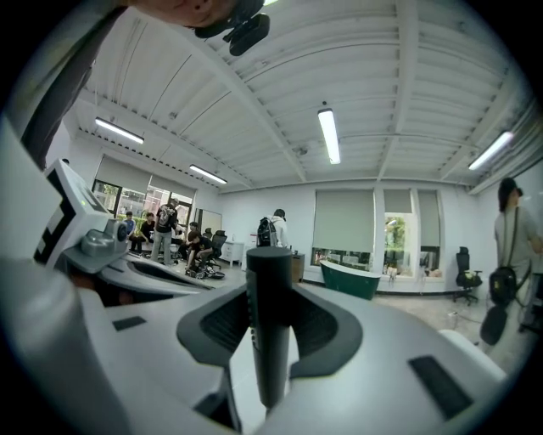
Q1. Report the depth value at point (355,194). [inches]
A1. 117.3

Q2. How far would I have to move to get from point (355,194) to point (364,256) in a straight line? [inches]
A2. 62.3

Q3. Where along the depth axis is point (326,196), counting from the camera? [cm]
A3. 334.2

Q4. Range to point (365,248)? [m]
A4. 2.690

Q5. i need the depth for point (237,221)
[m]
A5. 4.573

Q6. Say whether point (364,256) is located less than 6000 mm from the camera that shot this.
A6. Yes

